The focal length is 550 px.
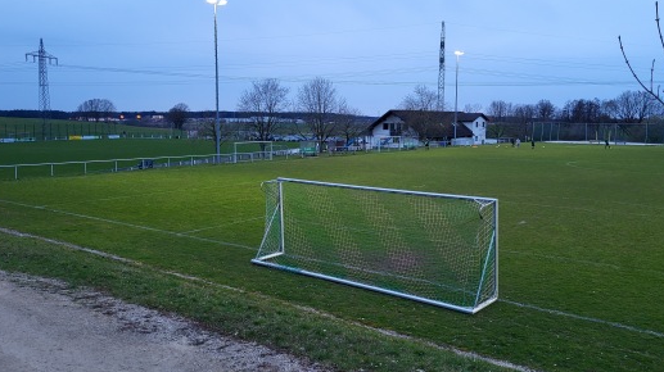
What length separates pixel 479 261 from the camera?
1070 cm

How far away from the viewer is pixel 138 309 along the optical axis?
7.26 metres

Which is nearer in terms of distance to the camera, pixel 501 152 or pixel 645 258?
pixel 645 258

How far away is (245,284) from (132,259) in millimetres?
2931

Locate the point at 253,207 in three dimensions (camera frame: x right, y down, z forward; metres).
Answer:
(-2.61, 0.71, 18.41)

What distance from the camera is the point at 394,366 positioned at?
18.0 feet

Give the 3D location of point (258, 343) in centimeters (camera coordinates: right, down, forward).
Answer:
(-81, 176, 617)

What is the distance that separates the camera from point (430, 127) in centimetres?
7422

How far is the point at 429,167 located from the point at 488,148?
100 ft

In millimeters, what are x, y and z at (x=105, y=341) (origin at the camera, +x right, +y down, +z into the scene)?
(-2493, 1722, 6150)

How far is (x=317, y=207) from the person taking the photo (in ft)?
58.1

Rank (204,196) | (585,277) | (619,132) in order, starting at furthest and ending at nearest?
1. (619,132)
2. (204,196)
3. (585,277)

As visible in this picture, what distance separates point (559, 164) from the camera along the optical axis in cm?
3652

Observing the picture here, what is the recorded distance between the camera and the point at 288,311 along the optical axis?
7.51 m

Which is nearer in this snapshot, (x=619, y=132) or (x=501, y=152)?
(x=501, y=152)

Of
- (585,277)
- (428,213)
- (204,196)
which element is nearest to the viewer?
(585,277)

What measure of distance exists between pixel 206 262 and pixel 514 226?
8479 mm

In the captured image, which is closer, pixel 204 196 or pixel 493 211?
pixel 493 211

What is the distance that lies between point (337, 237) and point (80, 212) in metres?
8.86

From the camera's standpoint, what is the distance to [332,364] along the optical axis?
18.2 ft

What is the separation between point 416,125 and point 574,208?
56338 mm

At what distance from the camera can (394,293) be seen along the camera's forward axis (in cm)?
908

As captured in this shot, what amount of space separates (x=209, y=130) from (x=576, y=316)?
60996 mm
